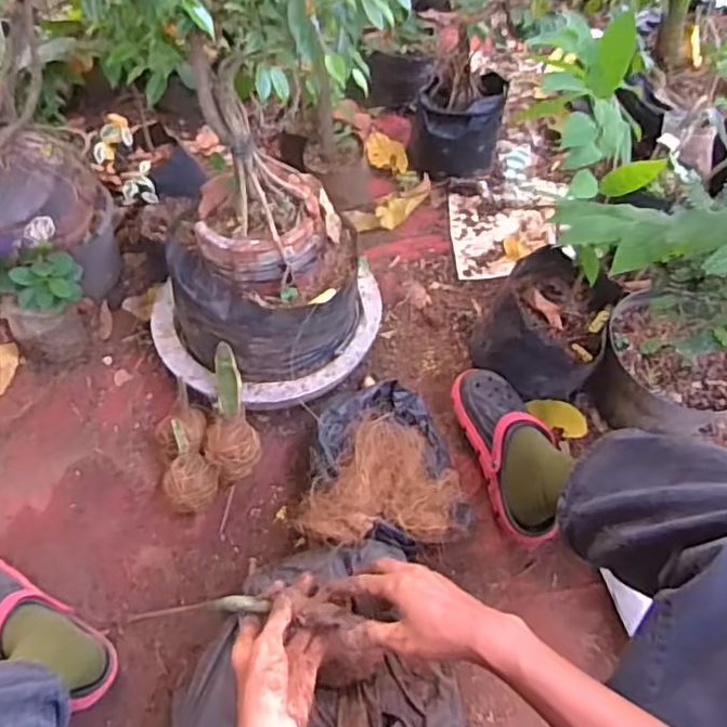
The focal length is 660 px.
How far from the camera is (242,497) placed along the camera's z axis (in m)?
0.994

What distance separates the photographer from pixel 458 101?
4.089ft

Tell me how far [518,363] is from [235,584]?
514 mm

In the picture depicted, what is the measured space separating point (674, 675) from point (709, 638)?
0.133ft

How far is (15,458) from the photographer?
1042mm

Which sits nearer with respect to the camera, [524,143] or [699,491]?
[699,491]

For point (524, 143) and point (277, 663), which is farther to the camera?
point (524, 143)

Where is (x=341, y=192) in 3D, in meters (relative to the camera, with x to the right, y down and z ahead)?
(-0.043, -0.337, 1.271)

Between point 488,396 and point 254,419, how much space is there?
36.1cm

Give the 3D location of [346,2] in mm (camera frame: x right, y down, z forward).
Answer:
(-18, -375, 656)

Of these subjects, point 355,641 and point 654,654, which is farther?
point 355,641

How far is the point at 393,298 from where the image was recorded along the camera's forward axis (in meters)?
1.167

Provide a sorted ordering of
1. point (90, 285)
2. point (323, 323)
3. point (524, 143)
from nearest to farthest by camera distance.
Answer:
point (323, 323)
point (90, 285)
point (524, 143)

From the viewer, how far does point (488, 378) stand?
995 mm

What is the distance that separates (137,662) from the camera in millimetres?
897

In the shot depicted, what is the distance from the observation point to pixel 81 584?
0.944 meters

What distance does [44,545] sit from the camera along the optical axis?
0.971 metres

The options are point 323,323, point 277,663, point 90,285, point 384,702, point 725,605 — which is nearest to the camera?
point 725,605

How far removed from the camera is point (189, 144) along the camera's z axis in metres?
1.453

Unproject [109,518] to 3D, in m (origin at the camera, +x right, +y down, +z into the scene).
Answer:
(-0.371, 0.224, 0.984)

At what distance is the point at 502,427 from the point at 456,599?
0.359 m

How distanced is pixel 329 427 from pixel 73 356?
49.2cm

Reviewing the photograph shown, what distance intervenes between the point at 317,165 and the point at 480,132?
0.320 metres
